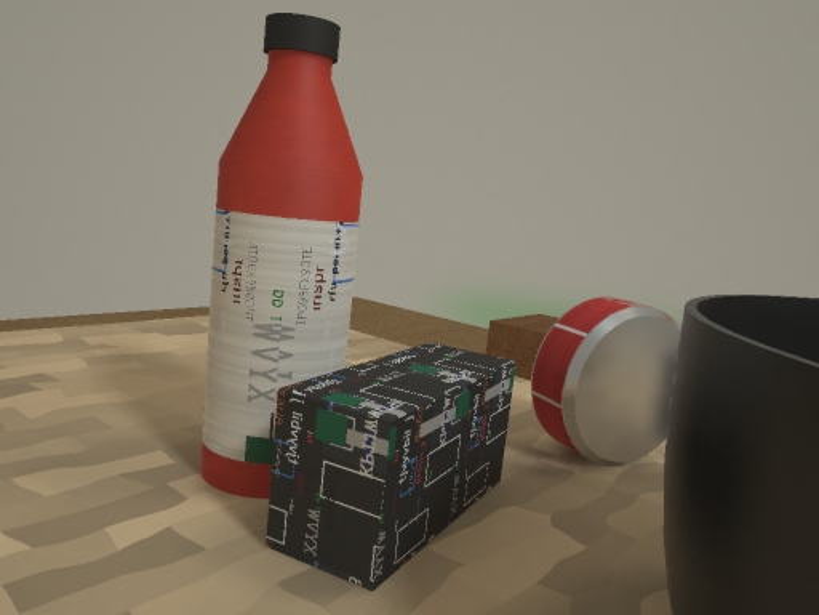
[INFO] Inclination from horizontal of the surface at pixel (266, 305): 90°
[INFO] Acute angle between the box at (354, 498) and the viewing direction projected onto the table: 28°
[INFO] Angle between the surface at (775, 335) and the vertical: 1°
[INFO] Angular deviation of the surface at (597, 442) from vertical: 1°
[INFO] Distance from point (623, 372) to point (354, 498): 6.9 inches
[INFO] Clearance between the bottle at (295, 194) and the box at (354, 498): 0.5 inches
